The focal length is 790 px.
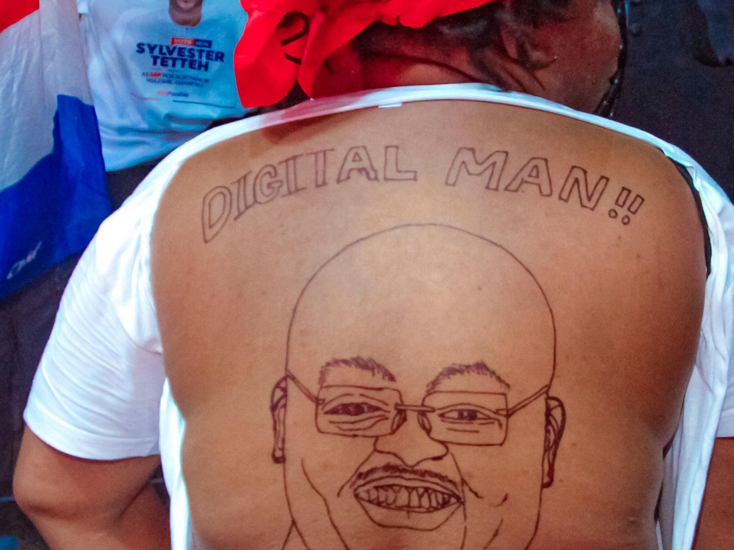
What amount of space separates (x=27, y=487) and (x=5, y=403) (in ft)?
1.59

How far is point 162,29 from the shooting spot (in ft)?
5.05

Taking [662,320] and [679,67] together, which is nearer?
[662,320]

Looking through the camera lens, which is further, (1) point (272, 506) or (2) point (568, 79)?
(2) point (568, 79)

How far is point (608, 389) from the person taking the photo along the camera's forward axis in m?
0.63

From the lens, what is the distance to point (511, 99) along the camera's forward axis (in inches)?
28.1

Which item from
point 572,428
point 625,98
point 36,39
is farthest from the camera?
point 625,98

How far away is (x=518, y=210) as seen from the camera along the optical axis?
0.65m

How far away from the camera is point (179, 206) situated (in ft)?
2.42

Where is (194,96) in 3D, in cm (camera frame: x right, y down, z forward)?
(-33, -34, 154)

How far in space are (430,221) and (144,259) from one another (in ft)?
0.92

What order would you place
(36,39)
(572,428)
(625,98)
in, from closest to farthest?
(572,428) → (36,39) → (625,98)

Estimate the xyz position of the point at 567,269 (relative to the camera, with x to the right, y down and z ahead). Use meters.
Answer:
(0.16, 0.00, 0.63)

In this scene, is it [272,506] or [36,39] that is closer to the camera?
[272,506]

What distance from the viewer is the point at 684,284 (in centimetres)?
65

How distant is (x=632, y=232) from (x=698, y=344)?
0.44 feet

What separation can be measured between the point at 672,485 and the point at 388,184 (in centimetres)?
42

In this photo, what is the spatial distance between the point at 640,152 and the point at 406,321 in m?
0.26

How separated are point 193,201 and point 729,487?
60 centimetres

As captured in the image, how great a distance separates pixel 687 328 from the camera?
662mm

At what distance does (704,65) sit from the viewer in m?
1.26

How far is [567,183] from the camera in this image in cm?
66

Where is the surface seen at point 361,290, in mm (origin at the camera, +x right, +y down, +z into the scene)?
(-4, 13, 647)
